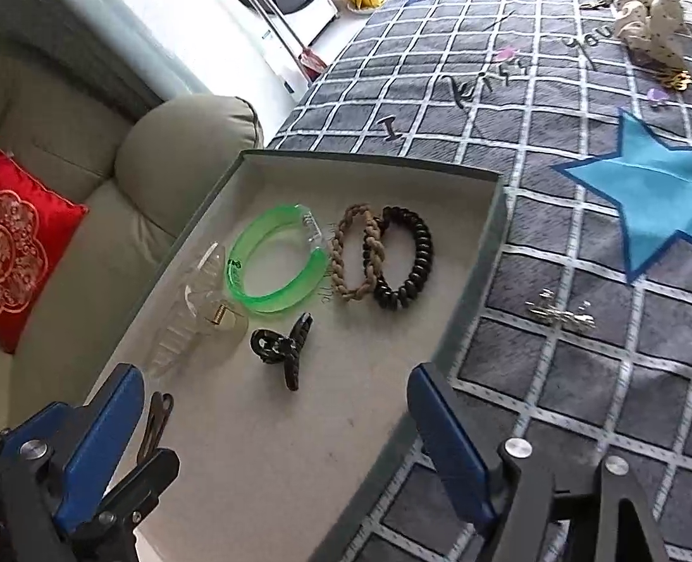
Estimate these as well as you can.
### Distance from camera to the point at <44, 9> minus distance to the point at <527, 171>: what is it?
Just about 31.7 cm.

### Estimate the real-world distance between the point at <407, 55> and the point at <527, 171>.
The distance is about 19.4 cm.

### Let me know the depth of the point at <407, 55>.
Looks like 33.0 cm.

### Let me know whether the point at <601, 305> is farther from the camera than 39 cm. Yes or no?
No

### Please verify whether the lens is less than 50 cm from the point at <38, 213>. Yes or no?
No

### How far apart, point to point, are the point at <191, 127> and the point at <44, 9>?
59.1 cm or so.

